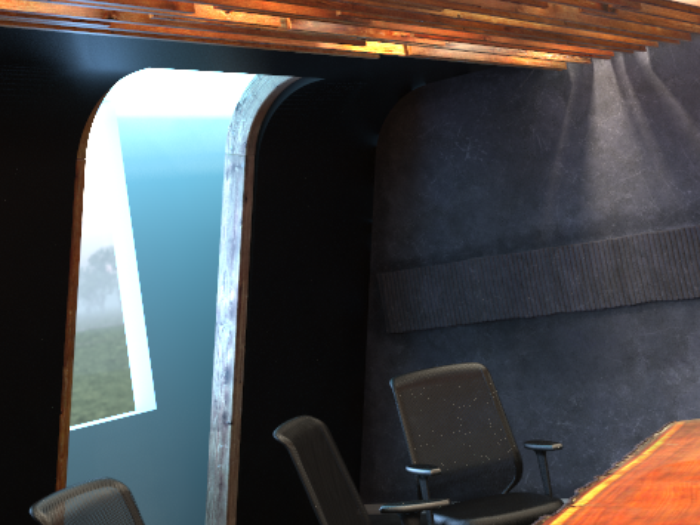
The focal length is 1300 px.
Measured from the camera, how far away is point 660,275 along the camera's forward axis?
29.7 feet

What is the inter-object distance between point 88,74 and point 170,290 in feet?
10.3

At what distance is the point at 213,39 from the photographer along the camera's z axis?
235 inches

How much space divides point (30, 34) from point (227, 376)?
3.80 meters

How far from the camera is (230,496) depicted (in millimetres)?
9118

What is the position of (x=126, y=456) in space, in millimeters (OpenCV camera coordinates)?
(-1531, 1302, 9189)

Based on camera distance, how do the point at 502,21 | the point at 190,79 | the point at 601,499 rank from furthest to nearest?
the point at 190,79, the point at 502,21, the point at 601,499

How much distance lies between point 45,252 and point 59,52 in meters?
1.47

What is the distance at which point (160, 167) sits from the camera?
32.3 feet

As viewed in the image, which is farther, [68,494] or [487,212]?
[487,212]

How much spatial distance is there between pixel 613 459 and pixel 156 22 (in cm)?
526

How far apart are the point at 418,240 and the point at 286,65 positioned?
2643mm

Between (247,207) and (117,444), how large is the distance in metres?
1.83

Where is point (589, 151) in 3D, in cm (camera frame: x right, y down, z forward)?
(165, -78, 926)

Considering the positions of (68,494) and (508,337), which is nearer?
(68,494)

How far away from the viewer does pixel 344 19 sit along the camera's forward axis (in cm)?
598

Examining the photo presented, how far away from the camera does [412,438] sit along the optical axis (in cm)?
699

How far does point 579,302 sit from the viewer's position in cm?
939

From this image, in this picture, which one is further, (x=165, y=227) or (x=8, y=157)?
(x=165, y=227)

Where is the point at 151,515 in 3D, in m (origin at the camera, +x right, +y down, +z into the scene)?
(-1.37, 1.70, 9.33)

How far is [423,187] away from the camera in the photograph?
9976 millimetres

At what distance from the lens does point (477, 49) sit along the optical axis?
25.3 ft

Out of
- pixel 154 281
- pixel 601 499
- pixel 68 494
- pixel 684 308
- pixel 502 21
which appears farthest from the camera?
pixel 154 281
